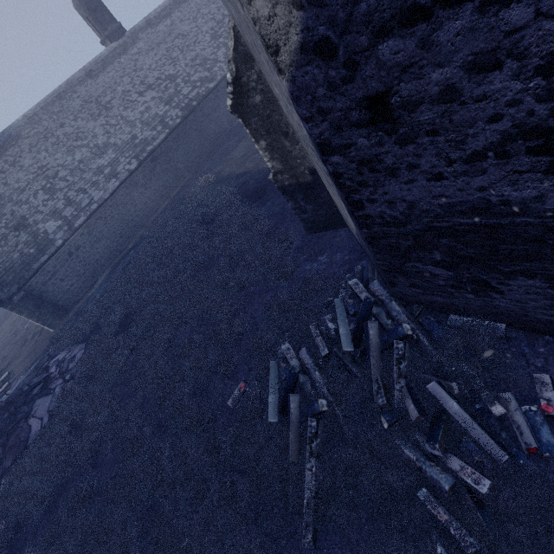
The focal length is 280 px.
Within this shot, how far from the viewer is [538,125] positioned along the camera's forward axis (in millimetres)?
2014

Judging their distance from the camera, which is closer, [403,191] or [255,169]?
[403,191]

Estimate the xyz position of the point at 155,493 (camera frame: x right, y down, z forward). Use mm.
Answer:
(-2588, 4614, 5895)

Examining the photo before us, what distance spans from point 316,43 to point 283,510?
234 inches

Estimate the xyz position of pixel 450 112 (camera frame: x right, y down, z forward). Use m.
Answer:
(1.41, -1.34, 2.26)

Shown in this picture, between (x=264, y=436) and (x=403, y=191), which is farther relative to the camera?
(x=264, y=436)

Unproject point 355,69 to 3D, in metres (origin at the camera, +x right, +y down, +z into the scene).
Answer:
(0.67, -1.77, 2.37)

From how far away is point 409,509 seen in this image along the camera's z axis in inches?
141

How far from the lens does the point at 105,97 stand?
20469mm

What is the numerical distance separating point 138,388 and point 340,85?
29.8 ft

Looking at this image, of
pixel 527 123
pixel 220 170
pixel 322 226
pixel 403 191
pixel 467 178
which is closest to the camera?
pixel 527 123

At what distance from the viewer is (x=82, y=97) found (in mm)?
20391

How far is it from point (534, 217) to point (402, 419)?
10.3ft

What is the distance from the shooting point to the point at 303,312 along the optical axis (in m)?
6.42

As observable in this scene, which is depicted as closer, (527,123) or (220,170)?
(527,123)

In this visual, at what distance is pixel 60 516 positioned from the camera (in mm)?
7367

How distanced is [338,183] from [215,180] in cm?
1486

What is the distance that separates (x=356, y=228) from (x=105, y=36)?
28.8 m

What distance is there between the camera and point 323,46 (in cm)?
235

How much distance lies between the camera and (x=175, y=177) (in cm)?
2073

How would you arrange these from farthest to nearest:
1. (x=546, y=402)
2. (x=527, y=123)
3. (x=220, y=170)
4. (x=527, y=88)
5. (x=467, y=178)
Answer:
(x=220, y=170)
(x=546, y=402)
(x=467, y=178)
(x=527, y=123)
(x=527, y=88)

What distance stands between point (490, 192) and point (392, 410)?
10.7 feet

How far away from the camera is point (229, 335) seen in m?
7.49
